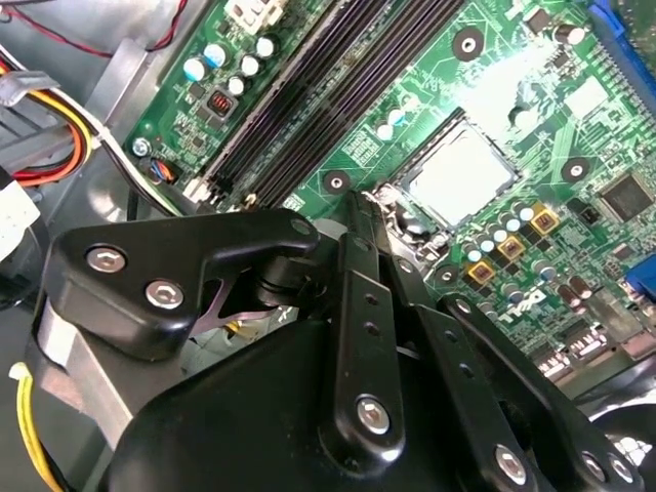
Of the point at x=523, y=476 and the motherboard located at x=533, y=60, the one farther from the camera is the motherboard located at x=533, y=60.
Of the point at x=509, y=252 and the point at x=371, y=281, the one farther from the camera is the point at x=509, y=252.
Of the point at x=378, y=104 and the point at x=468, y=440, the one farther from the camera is the point at x=378, y=104.
